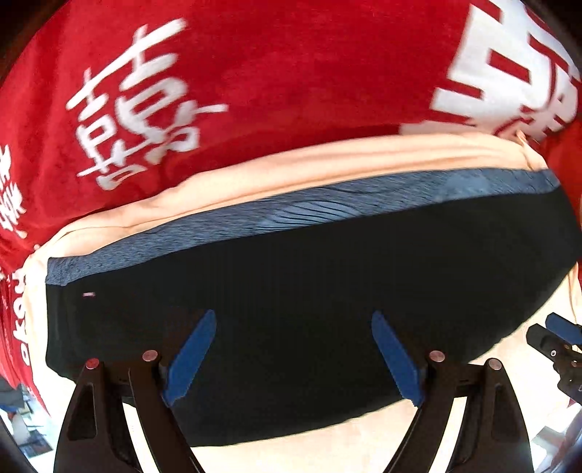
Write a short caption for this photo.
Robot grippers over a dark folded garment

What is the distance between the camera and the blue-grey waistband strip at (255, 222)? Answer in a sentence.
The blue-grey waistband strip at (255, 222) sits about 7 inches away.

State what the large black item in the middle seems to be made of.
Soft fabric

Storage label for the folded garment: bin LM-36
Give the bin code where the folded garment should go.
LM-36

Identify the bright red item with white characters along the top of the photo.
It is a red cloth or bag printed with white Chinese characters.

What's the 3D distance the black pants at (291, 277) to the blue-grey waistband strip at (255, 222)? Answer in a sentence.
I get 2 inches.

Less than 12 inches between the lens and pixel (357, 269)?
Yes.

